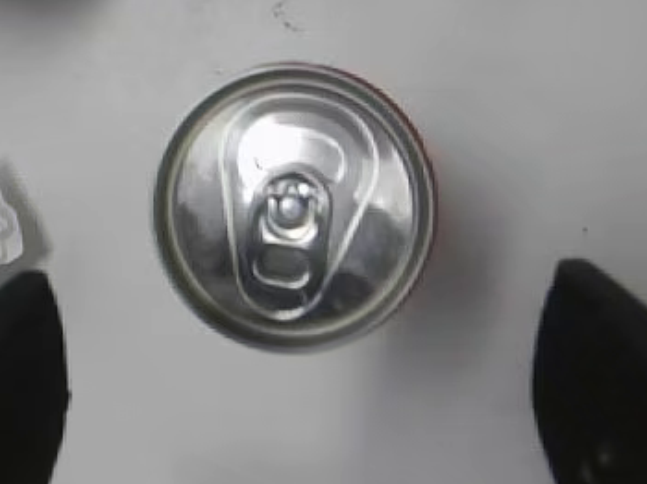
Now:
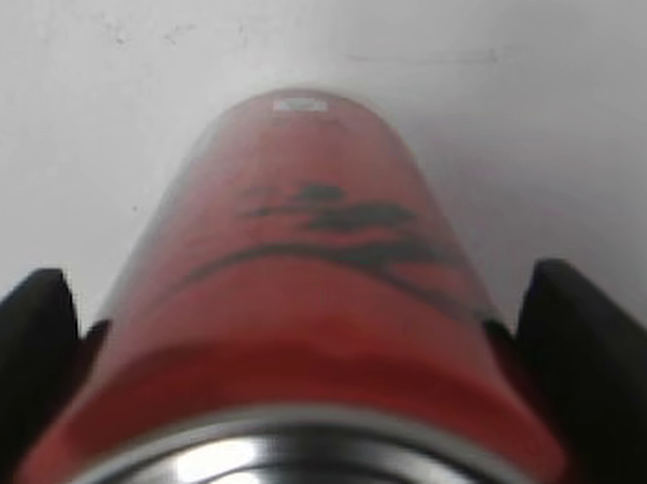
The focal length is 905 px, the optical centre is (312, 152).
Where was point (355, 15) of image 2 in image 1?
[367, 60]
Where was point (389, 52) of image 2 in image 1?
[388, 84]
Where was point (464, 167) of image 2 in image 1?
[438, 161]
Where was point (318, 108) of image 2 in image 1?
hidden
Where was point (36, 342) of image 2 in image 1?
on the gripper
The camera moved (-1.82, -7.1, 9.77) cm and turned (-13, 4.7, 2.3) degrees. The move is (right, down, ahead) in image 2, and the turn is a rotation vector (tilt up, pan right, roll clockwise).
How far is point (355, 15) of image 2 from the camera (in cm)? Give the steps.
Same point in image 1: (367, 60)
Lens distortion: small
Without the rotation = (367, 60) rotated by (13, -4.7, -2.3) degrees = (285, -157)
Disparity in y = -157 - 15 = -172 px
Pixels from centre = -157 - 152 = -309 px
Depth = (focal length * move down - pixels from centre * move ahead) / disparity = (905 * (-7.1) - (-309) * 9.77) / (-172) = (-6425.5 - (-3018.93)) / (-172) = -3406.57 / (-172) = 19.8 cm
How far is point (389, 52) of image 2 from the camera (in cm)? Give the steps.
Same point in image 1: (388, 84)
Lens distortion: small
Without the rotation = (388, 84) rotated by (13, -4.7, -2.3) degrees = (308, -131)
Disparity in y = -131 - 52 = -183 px
Pixels from centre = -131 - 152 = -283 px
Depth = (focal length * move down - pixels from centre * move ahead) / disparity = (905 * (-7.1) - (-283) * 9.77) / (-183) = (-6425.5 - (-2764.91)) / (-183) = -3660.59 / (-183) = 20.0 cm
